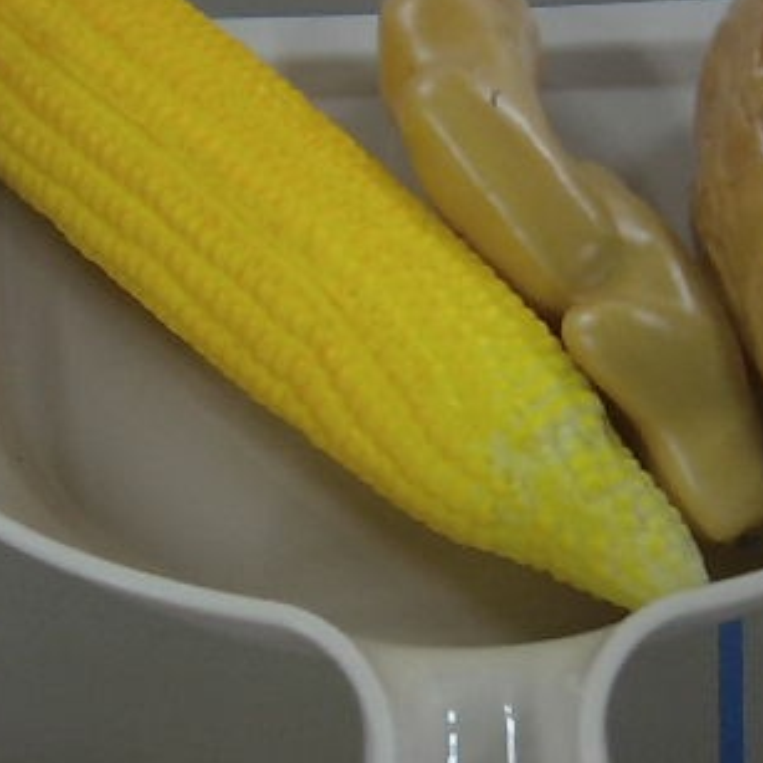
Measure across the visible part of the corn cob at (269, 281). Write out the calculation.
True span ≈ 4.2 cm
Edge pixels: (204, 356), (375, 162)
Span in pixels = sqrt((375 - 204)^2 + (356 - 162)^2) = 259 px
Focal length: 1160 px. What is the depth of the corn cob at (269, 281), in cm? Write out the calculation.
Distance = focal length * true span / span in pixels = 1160 * 4.2 / 259 = 18.8 cm
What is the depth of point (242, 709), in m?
0.488
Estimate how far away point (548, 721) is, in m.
0.136
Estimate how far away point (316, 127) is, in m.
0.188
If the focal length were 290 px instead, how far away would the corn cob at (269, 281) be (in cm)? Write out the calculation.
Distance = focal length * true span / span in pixels = 290 * 4.2 / 259 = 4.7 cm
